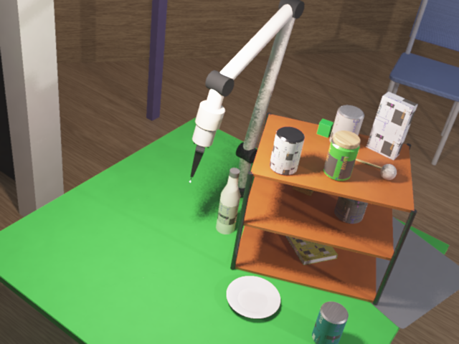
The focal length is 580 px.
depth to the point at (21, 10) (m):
2.01
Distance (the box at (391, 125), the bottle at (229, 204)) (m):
0.53
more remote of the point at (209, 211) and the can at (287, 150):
point at (209, 211)
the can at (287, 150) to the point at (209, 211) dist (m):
0.53
